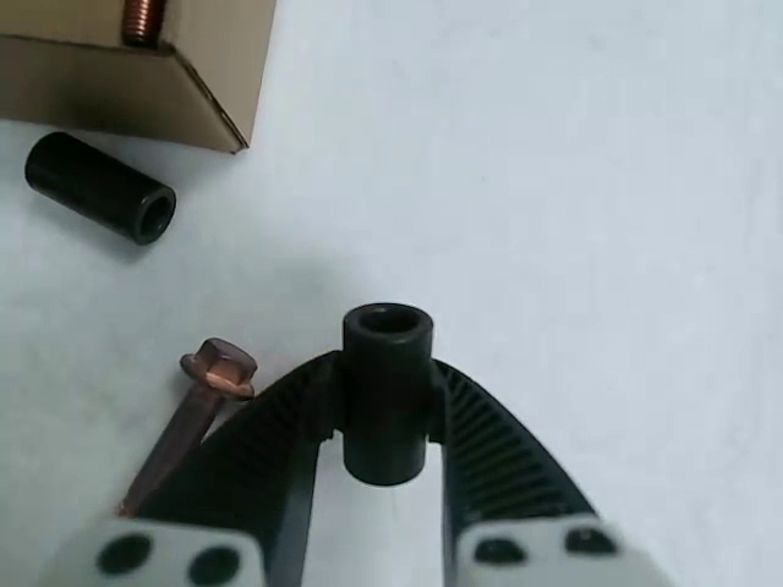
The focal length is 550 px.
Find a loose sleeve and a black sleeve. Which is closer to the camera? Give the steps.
Loose sleeve: pixel (100, 186), depth ~ 14.9 cm
Black sleeve: pixel (387, 410), depth ~ 12.5 cm
Compare the depths: 12.5 < 14.9
Closer: black sleeve
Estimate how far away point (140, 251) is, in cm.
16.6
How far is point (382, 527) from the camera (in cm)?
15.9
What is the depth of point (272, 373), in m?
0.163
